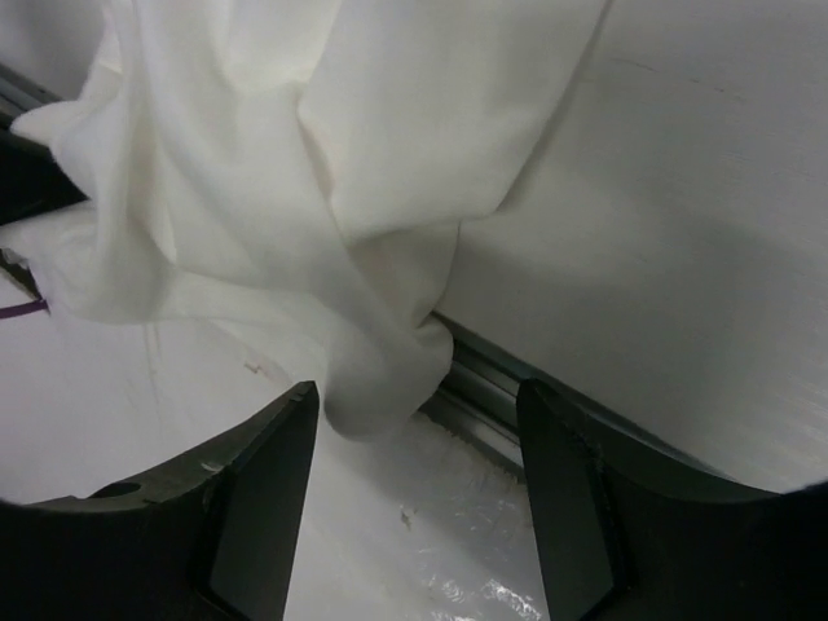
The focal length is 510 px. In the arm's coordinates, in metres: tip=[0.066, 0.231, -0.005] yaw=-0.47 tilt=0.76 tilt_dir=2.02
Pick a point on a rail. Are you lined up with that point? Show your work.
Rail: pixel (485, 382)
Spot straight below the gripper: (413, 393)
Error right in the image ≈ 0.017 m
Error up in the image ≈ 0.005 m
Image right, in the arm's axes = (cos(yaw), sin(yaw)) = (cos(-0.47), sin(-0.47)) = (0.892, -0.453)
Image up, in the arm's axes = (-sin(yaw), cos(yaw)) = (0.453, 0.892)
Move = error right * image right + error up * image up = 0.017 * (0.892, -0.453) + 0.005 * (0.453, 0.892) = (0.017, -0.003) m
Target = tip + move = (0.066, 0.231) + (0.017, -0.003) = (0.083, 0.228) m
Distance to move = sqrt(0.017^2 + (-0.003)^2) = 0.017 m
Lined up (within 0.02 m)? 0.017 < 0.02, so yes
